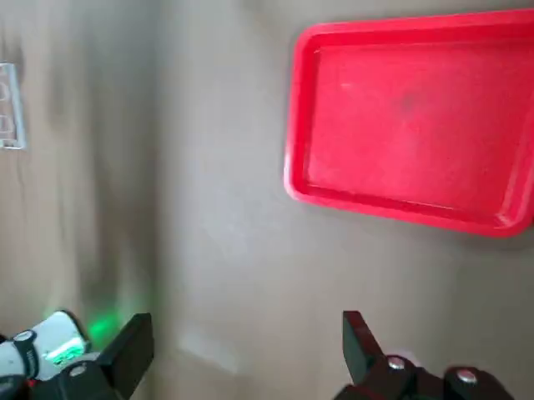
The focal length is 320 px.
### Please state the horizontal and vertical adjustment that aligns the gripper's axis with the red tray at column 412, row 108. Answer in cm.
21.0 cm to the right; 15.0 cm up

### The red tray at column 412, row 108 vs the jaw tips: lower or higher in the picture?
Higher

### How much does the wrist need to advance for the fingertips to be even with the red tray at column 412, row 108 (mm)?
Around 316 mm

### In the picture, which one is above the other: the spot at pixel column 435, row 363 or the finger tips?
The finger tips

